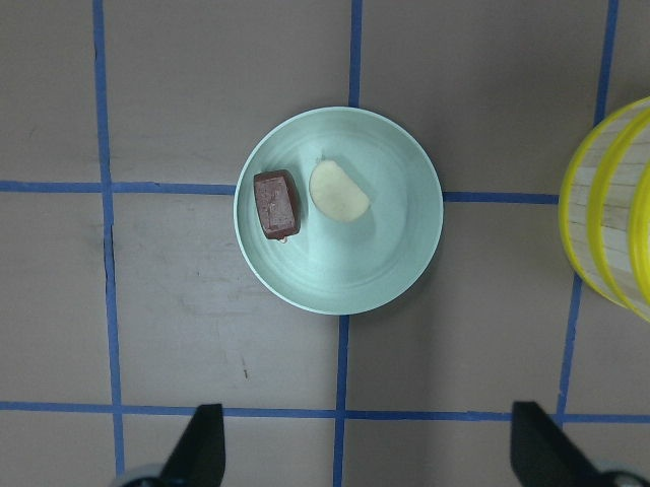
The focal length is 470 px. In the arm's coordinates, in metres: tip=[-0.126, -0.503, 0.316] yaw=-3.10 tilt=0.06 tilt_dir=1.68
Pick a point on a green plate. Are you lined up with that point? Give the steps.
Green plate: pixel (337, 268)
Going straight down, the gripper lands at: (338, 248)
Offset right in the image ≈ -0.002 m
Offset up in the image ≈ -0.021 m
Image right, in the arm's axes = (cos(yaw), sin(yaw)) = (cos(-3.10), sin(-3.10)) = (-0.999, -0.042)
Image up, in the arm's axes = (-sin(yaw), cos(yaw)) = (0.042, -0.999)
Move = offset right × image right + offset up × image up = -0.002 × (-0.999, -0.042) + (-0.021) × (0.042, -0.999) = (0.001, 0.021) m
Target = tip + move = (-0.126, -0.503) + (0.001, 0.021) = (-0.125, -0.482) m
Distance to move = √(0.001² + 0.021²) = 0.021 m
Lined up (within 0.02 m)? 0.021 ≥ 0.02, so no
